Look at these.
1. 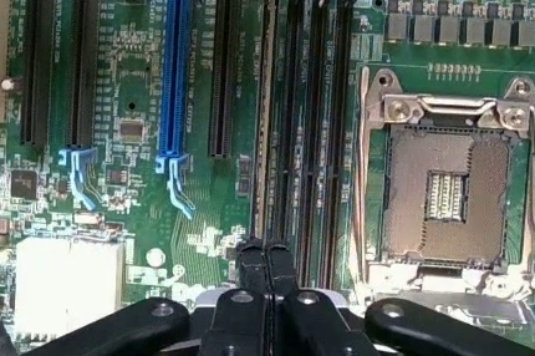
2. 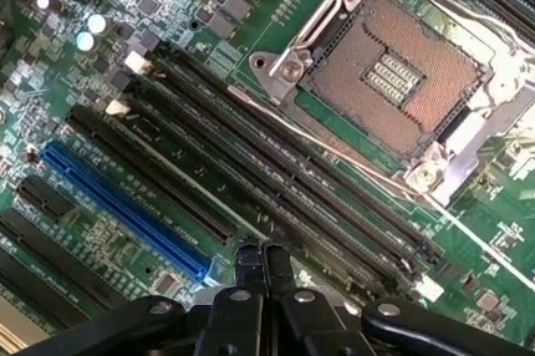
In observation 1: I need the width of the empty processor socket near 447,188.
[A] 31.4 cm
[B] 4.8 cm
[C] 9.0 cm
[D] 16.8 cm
B
